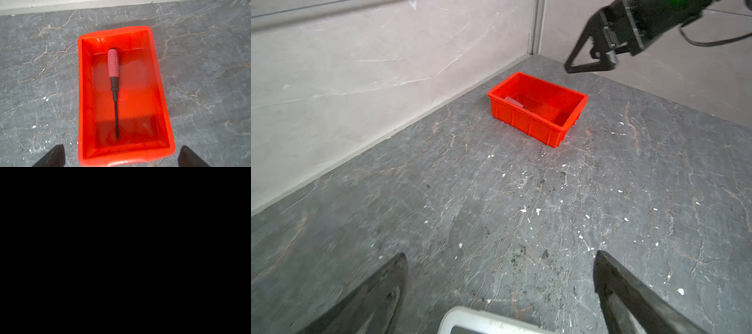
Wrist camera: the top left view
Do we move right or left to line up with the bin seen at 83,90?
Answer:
left
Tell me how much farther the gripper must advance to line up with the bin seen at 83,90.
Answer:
11.1 cm
